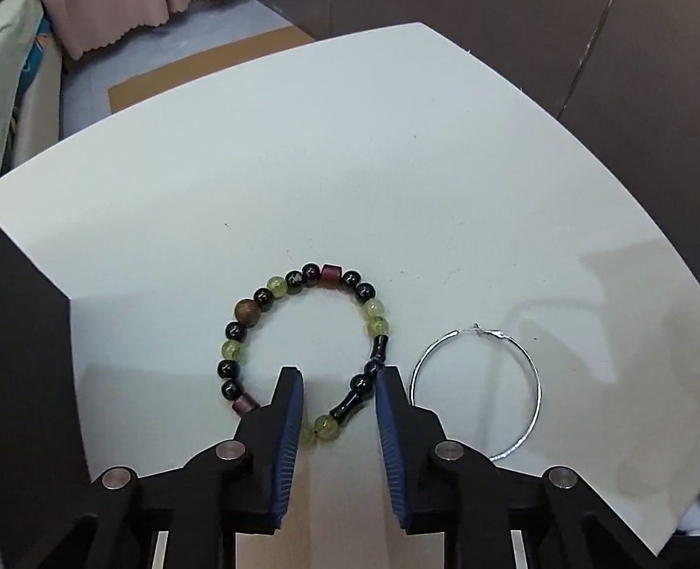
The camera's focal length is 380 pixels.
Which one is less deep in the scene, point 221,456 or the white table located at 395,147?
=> point 221,456
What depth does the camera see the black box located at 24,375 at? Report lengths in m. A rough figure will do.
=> 0.09 meters or so.
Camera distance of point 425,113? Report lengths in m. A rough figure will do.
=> Around 0.20 meters.
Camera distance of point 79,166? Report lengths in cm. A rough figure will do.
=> I'd say 18 centimeters.
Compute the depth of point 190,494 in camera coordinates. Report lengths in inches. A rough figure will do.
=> Maybe 2 inches.
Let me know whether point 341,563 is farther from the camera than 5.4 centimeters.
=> Yes.
